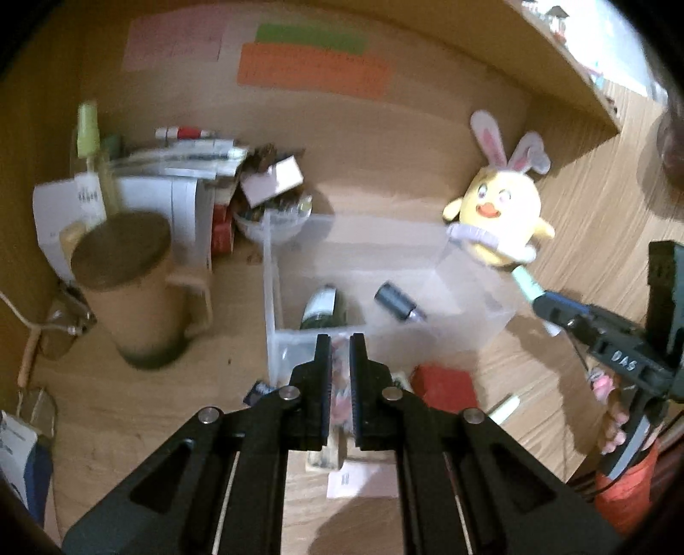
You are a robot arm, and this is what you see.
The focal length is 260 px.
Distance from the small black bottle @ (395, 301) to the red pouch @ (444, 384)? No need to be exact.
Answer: about 10 cm
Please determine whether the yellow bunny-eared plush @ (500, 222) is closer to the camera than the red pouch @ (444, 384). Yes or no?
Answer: no
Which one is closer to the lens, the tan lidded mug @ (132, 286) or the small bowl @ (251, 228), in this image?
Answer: the tan lidded mug
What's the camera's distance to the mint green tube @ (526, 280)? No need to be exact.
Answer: about 19 cm
